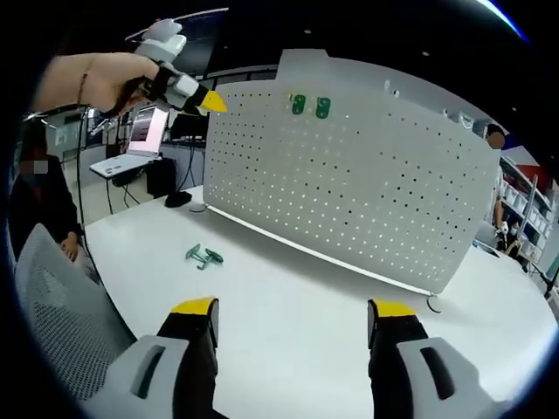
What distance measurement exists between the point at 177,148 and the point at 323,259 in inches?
101.46

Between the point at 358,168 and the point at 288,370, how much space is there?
34.6 centimetres

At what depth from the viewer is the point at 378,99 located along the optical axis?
0.866ft

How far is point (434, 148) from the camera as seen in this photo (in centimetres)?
24.6

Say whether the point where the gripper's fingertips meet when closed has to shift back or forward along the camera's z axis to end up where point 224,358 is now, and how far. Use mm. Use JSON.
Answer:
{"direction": "forward", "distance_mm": 39}

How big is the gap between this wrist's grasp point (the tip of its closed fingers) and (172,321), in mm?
93

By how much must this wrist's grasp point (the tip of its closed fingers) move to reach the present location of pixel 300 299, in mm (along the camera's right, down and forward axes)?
(6, 90, 162)

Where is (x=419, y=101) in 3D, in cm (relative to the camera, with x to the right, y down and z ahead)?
(192.6, -168.4, 185.8)

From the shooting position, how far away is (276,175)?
402 mm

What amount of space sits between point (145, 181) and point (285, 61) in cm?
327.0

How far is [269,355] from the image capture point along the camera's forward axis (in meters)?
0.185

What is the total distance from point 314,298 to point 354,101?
367mm

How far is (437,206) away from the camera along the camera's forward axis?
273mm

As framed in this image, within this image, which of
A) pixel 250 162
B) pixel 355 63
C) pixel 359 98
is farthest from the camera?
pixel 355 63

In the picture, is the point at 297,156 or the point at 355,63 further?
the point at 355,63

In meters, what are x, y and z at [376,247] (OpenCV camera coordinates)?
(0.181, 0.069, 0.353)

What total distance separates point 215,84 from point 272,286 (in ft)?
16.126

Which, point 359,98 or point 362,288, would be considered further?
point 362,288

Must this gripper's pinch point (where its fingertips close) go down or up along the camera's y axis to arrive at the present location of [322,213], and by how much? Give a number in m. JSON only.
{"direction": "up", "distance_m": 0.057}

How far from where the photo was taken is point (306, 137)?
0.348m

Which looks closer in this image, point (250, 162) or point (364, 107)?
point (364, 107)

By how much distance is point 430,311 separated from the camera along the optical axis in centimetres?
27.3

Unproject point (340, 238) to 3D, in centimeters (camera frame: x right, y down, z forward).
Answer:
(10.6, 5.2, 38.2)

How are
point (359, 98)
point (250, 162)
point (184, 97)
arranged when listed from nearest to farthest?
point (184, 97) < point (359, 98) < point (250, 162)

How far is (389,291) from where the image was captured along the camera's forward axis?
33.2 cm

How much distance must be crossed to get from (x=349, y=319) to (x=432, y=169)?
305 mm

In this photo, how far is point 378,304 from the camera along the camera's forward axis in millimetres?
90
